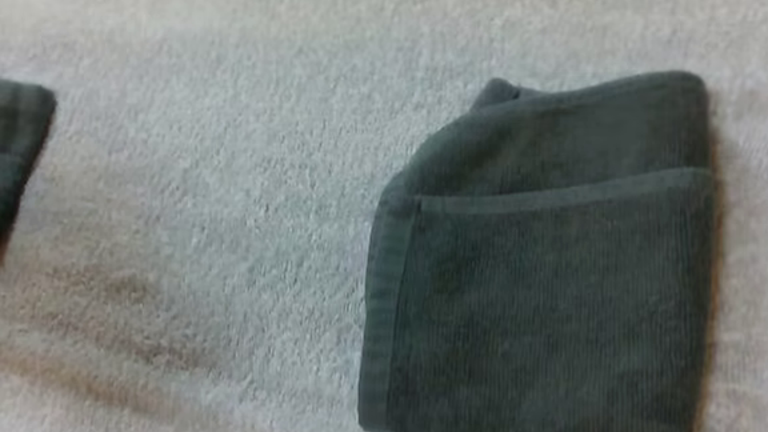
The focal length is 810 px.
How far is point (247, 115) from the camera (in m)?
0.469
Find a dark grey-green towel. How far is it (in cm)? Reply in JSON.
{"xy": [538, 284], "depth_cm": 37.2}
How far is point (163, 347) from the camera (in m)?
0.451
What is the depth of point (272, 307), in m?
0.432
